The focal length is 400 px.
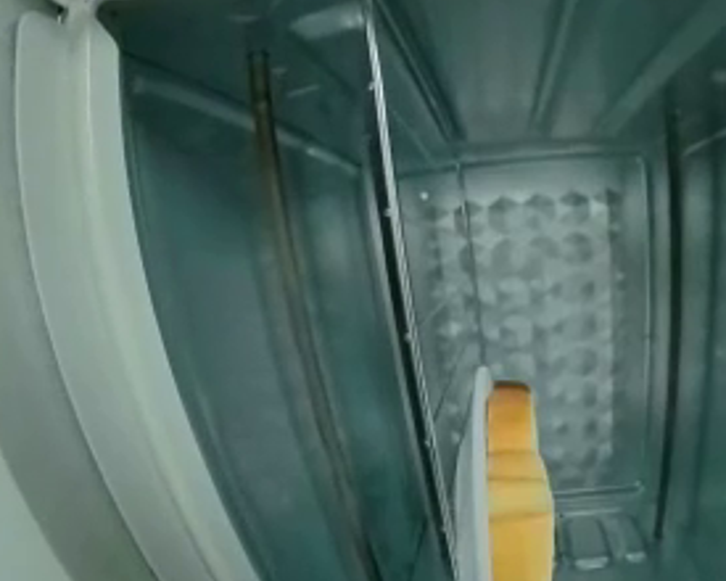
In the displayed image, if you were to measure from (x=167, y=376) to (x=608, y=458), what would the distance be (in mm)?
338

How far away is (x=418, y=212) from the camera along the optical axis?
31.3cm

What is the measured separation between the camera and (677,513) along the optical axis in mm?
207

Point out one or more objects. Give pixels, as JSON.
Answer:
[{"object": "thin white plate", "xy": [473, 468]}]

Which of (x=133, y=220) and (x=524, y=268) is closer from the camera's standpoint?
(x=133, y=220)

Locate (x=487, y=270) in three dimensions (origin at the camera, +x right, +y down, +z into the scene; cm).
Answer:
(9.5, -1.8, 30.6)

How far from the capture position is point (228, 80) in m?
0.146

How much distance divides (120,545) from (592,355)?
31.7 centimetres

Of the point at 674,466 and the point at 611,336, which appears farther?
the point at 611,336

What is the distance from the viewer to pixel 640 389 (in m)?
0.266

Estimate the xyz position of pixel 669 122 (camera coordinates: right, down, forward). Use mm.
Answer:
(176, -117, 202)

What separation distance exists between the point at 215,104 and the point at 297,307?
0.263ft

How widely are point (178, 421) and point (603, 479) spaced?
1.123 ft

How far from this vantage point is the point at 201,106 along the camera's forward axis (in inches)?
5.75

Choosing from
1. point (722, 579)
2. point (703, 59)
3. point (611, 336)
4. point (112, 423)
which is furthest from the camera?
point (611, 336)

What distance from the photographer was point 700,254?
0.203m

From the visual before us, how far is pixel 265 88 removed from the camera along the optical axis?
142 mm

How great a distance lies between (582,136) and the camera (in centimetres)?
24.2
